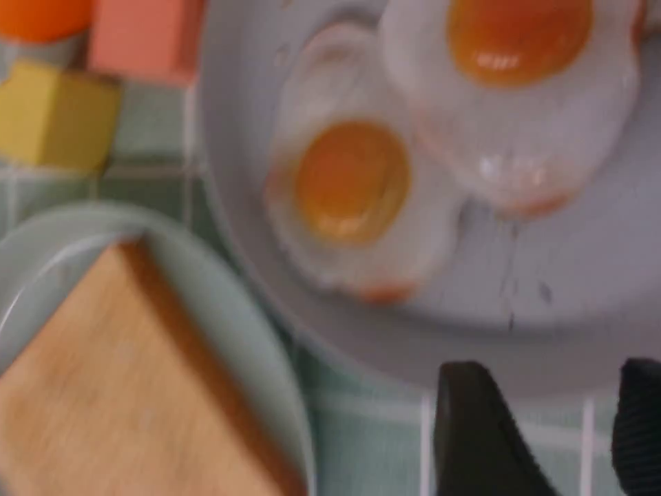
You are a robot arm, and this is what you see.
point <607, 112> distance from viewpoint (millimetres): 173
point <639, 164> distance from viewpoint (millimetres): 181
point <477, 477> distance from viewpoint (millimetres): 81
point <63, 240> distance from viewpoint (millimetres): 256
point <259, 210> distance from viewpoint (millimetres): 223
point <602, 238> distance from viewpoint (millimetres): 185
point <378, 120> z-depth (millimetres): 206
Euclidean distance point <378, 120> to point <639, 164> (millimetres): 77
